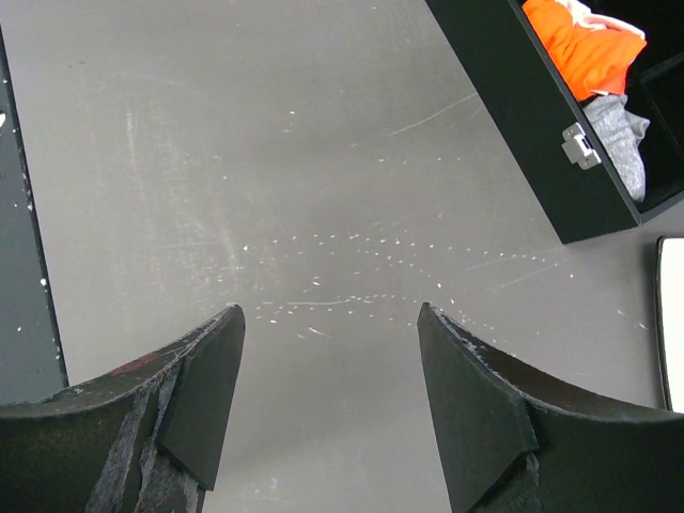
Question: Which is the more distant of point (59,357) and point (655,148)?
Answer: point (655,148)

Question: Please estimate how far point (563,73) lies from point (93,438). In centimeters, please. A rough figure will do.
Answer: 35

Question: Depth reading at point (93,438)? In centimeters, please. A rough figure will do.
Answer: 6

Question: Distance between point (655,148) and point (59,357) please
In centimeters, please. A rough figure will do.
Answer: 46

